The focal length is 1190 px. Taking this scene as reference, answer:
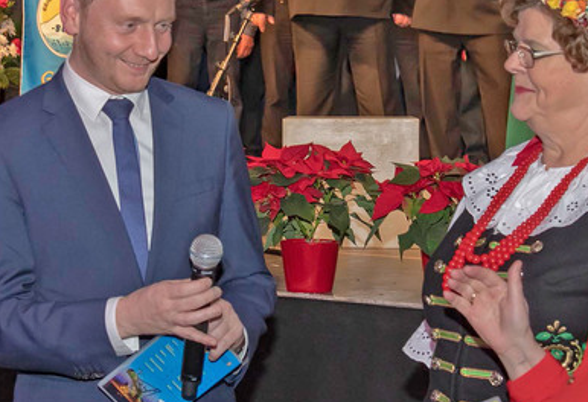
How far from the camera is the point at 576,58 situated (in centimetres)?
174

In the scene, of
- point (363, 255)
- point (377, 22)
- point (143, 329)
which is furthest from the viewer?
point (377, 22)

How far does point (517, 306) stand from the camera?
146 cm

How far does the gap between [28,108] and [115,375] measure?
1.30 feet

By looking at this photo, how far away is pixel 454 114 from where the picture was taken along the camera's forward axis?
5.99 metres

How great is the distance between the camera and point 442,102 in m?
5.96

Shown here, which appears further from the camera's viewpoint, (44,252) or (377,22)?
(377,22)

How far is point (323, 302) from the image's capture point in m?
2.68

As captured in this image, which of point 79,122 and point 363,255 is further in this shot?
point 363,255

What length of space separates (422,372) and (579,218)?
0.90 metres

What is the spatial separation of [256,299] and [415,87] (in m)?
4.98

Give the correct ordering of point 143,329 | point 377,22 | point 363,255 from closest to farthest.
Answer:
point 143,329 → point 363,255 → point 377,22

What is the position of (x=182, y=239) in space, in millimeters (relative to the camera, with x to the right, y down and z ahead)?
(-161, 55, 1752)

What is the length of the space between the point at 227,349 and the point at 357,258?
6.44ft

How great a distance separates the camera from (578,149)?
177 cm

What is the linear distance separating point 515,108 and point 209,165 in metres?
0.48

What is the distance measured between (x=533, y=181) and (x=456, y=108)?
13.9 feet

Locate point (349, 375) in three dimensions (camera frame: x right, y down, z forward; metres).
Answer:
(0.12, 0.38, 2.64)

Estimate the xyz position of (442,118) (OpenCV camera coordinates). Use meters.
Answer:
(0.75, -0.42, 5.98)

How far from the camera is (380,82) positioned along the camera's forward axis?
20.7 feet

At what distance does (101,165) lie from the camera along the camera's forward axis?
172 centimetres

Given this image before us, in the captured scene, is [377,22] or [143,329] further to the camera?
[377,22]

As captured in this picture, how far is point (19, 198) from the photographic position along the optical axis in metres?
1.68
